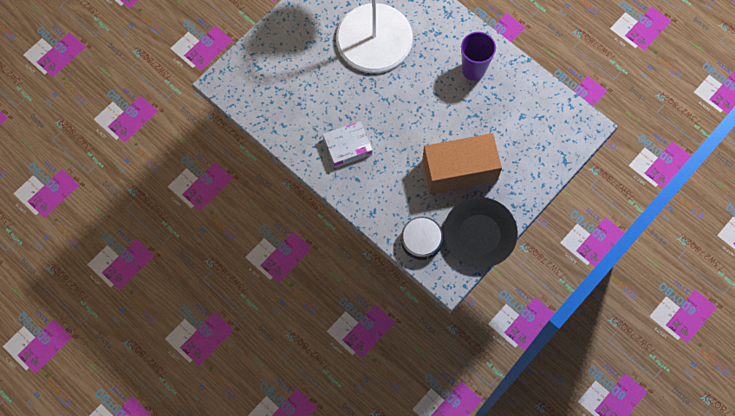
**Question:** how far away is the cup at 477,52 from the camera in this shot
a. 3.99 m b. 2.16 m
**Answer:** b

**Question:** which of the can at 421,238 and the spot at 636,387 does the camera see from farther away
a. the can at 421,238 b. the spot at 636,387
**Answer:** b

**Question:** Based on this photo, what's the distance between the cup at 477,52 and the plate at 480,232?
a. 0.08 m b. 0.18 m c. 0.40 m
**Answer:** c

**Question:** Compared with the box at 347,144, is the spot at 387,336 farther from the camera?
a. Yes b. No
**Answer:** a

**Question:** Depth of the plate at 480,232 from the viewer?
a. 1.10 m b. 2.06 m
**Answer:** b

